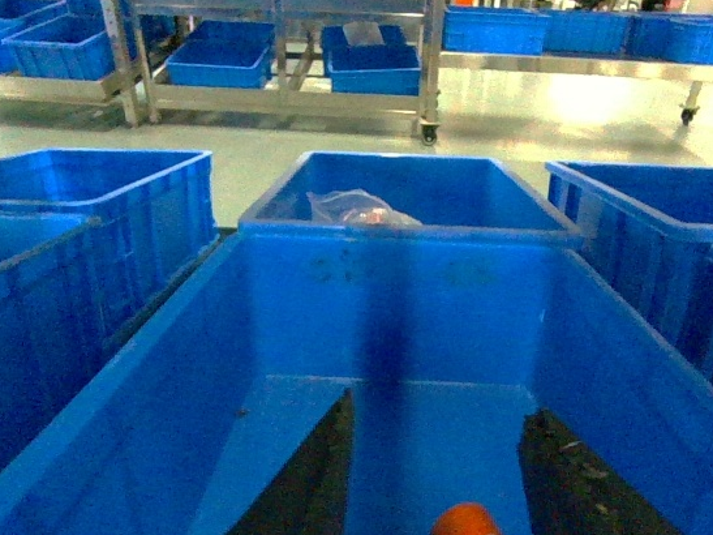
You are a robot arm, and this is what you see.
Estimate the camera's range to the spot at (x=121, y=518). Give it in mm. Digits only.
267

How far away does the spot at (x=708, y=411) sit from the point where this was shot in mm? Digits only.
256

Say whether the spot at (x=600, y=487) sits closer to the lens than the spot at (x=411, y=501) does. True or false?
true

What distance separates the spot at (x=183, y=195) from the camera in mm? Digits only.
848

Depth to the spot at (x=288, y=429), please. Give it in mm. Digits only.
476

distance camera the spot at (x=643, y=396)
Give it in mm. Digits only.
318

